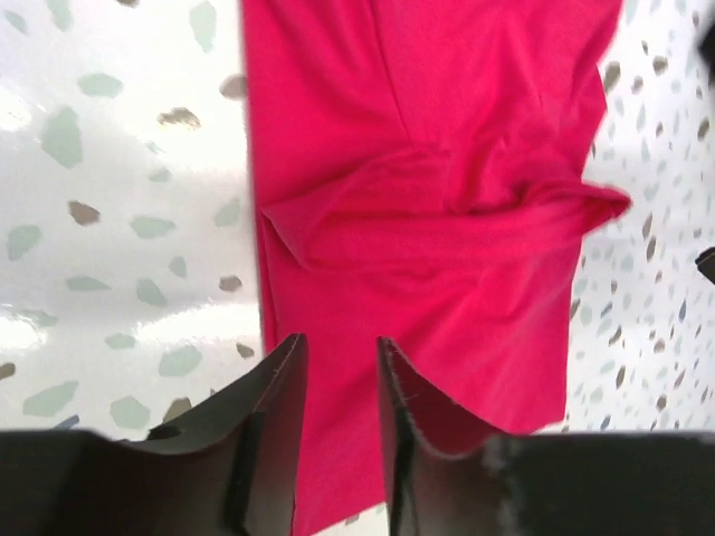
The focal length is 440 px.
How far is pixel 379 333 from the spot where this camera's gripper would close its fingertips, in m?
0.092

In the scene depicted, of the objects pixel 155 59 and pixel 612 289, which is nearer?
pixel 155 59

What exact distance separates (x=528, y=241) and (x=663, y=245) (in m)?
0.217

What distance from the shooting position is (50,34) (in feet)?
0.505

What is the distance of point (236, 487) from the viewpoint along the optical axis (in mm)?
61

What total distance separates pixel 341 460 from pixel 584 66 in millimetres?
277

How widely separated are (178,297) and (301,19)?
0.436 ft

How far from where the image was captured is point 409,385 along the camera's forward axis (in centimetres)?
9.8

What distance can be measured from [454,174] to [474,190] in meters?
0.014

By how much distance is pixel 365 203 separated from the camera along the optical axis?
0.686ft

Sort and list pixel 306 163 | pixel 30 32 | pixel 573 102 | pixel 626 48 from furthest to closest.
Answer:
pixel 626 48, pixel 573 102, pixel 306 163, pixel 30 32

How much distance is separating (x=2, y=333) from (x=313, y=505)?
0.548 feet

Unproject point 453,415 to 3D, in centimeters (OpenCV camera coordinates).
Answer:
(1.7, 2.7, 8.2)

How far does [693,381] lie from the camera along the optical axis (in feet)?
1.554

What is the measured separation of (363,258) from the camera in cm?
21.3

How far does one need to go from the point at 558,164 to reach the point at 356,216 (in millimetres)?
153

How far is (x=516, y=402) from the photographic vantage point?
12.01 inches

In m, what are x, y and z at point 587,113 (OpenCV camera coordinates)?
(0.143, -0.102, 0.278)

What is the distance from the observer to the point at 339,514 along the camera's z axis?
24.4 centimetres

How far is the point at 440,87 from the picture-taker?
0.728ft

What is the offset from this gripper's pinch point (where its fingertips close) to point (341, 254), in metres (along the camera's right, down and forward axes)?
(-0.003, -0.033, 0.056)

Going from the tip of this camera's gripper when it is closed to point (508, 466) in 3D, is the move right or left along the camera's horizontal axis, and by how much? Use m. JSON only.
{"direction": "right", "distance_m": 0.019}

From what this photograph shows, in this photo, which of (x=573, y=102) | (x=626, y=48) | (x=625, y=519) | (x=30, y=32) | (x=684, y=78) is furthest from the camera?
(x=684, y=78)

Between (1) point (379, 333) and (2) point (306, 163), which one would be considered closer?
(2) point (306, 163)

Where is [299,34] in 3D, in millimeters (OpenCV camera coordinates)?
(-28, -103, 187)

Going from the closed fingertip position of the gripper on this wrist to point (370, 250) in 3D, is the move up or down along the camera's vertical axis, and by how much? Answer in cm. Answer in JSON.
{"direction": "up", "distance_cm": 3.5}
